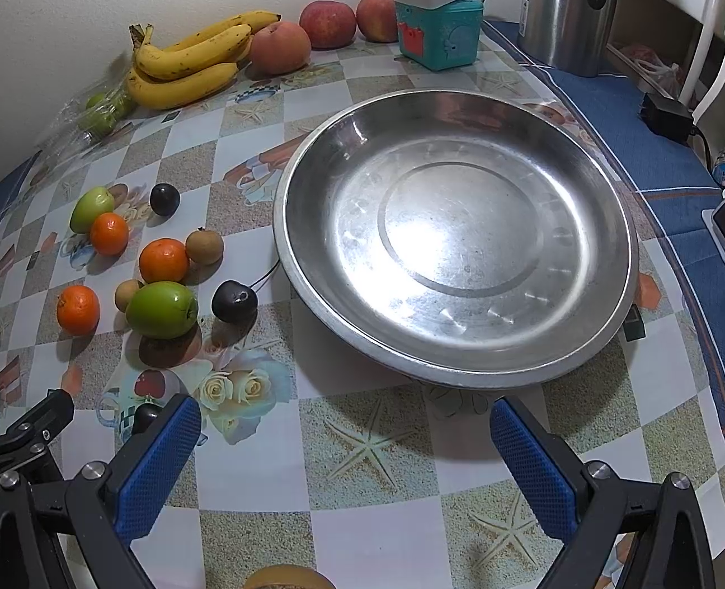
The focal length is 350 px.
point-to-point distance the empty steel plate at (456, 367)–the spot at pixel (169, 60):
0.450 m
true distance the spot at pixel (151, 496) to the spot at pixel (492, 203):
0.249 m
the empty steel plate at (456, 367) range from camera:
0.153 m
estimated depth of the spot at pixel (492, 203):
0.228 m
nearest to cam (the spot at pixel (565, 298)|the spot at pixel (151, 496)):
the spot at pixel (151, 496)
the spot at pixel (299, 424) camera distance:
0.174 m
